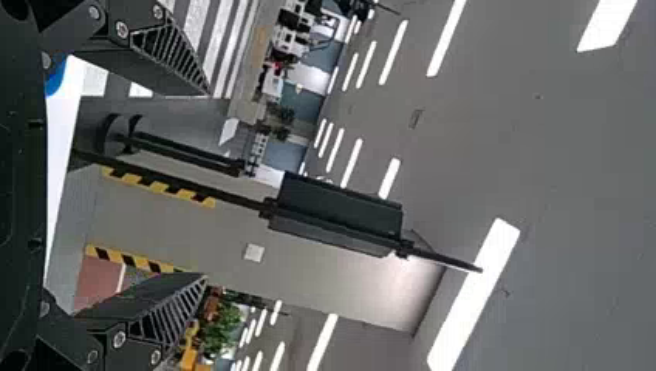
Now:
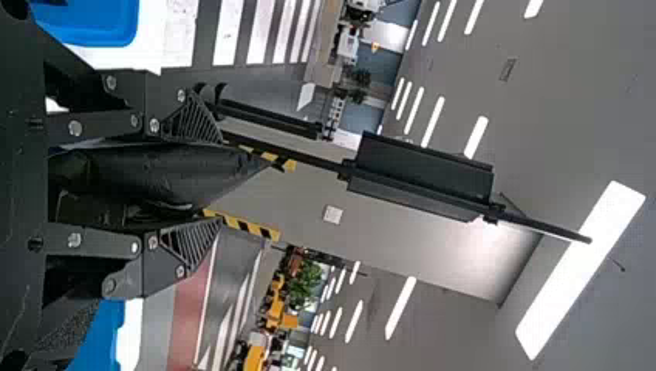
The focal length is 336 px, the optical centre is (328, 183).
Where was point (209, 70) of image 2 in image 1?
[125, 101]
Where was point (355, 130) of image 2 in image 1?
[278, 166]
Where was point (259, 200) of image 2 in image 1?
[174, 238]
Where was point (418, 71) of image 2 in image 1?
[339, 114]
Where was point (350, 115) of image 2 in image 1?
[273, 151]
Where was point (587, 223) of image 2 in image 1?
[479, 255]
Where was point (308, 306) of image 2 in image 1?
[225, 353]
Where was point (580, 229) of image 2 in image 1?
[475, 261]
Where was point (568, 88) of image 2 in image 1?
[462, 139]
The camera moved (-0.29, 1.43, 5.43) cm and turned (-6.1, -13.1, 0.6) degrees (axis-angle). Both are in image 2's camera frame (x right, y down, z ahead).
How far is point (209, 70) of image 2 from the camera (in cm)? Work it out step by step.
Same point in image 1: (125, 101)
Lens distortion: small
Without the rotation = (125, 101) rotated by (6.1, 13.1, -0.6) degrees = (213, 74)
Parallax in x = 213 − 209 = 4 px, too small to triangulate
Depth ≈ 227.7 cm
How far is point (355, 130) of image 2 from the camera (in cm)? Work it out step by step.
Same point in image 1: (278, 166)
Lens distortion: small
Without the rotation = (278, 166) rotated by (6.1, 13.1, -0.6) degrees = (355, 130)
Parallax in x = 355 − 355 = 0 px, too small to triangulate
Depth ≈ 921.4 cm
